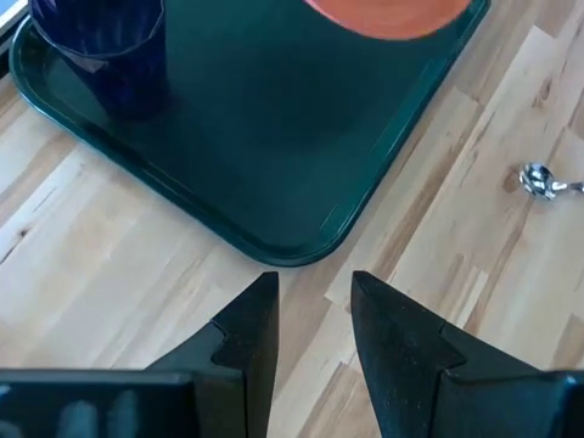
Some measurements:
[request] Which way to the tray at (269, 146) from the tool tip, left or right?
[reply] Left.
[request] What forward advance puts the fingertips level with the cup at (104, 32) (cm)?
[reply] 27.8 cm more.
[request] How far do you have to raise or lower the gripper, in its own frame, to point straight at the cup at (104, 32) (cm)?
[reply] The gripper's vertical error to the cup at (104, 32), expressed in its own frame, is 9.5 cm up.
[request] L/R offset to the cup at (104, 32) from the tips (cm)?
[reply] 16.7 cm to the left, more or less.
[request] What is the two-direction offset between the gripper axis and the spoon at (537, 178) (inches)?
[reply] Move 10.2 in to the right and 1.7 in down.
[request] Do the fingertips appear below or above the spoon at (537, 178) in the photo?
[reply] In the photo, the fingertips are below the spoon at (537, 178).
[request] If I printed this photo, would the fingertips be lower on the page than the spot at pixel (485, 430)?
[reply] No.
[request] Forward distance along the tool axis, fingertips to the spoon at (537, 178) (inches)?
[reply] Estimated 12.3 in.
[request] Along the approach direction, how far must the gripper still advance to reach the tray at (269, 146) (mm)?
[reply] That'd be 295 mm.
